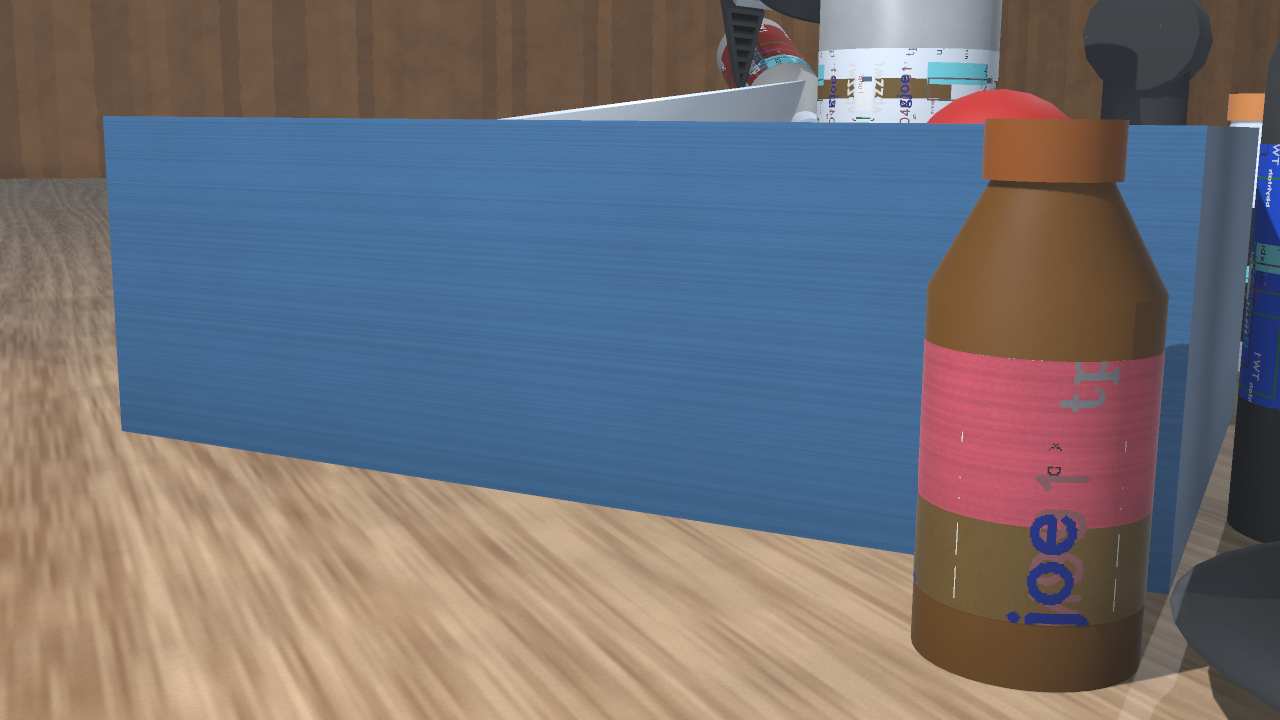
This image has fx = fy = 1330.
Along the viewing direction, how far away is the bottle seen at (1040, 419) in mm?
about 276 millimetres

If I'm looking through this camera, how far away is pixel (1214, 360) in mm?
about 427 millimetres

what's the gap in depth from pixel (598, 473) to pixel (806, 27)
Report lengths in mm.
about 2907 millimetres

